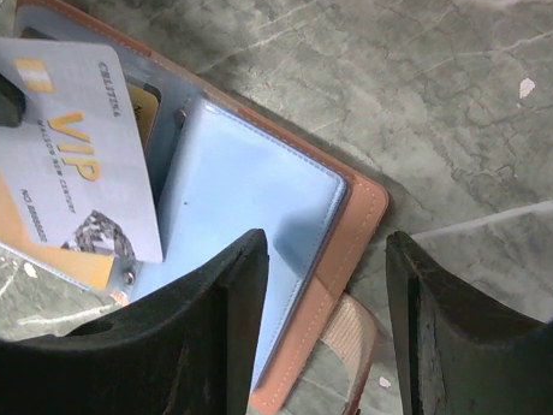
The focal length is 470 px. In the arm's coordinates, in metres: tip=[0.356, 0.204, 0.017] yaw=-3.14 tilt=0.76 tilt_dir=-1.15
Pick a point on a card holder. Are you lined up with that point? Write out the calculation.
Card holder: pixel (350, 202)
Spot straight below the gripper: (334, 235)
Error right in the picture ~ 0.004 m
Error up in the picture ~ 0.010 m
Picture right, in the arm's axes = (cos(yaw), sin(yaw)) = (cos(-3.14), sin(-3.14)) = (-1.000, -0.002)
Picture up, in the arm's axes = (-sin(yaw), cos(yaw)) = (0.002, -1.000)
Move = error right * picture right + error up * picture up = 0.004 * (-1.000, -0.002) + 0.010 * (0.002, -1.000) = (-0.004, -0.010) m
Goal = tip + move = (0.356, 0.204) + (-0.004, -0.010) = (0.352, 0.194) m
Distance to move = sqrt((-0.004)**2 + (-0.010)**2) = 0.011 m
Lined up (within 0.02 m)? 0.011 < 0.02, so yes
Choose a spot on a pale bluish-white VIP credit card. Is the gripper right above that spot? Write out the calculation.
Pale bluish-white VIP credit card: pixel (72, 164)
Spot straight below the gripper: (334, 235)
Error right in the picture ~ -0.086 m
Error up in the picture ~ 0.020 m
Picture right, in the arm's axes = (cos(yaw), sin(yaw)) = (cos(-3.14), sin(-3.14)) = (-1.000, -0.002)
Picture up, in the arm's axes = (-sin(yaw), cos(yaw)) = (0.002, -1.000)
Move = error right * picture right + error up * picture up = -0.086 * (-1.000, -0.002) + 0.020 * (0.002, -1.000) = (0.086, -0.020) m
Goal = tip + move = (0.356, 0.204) + (0.086, -0.020) = (0.442, 0.184) m
Distance to move = sqrt(0.086**2 + (-0.020)**2) = 0.088 m
Lined up (within 0.02 m)? 0.088 >= 0.02, so no
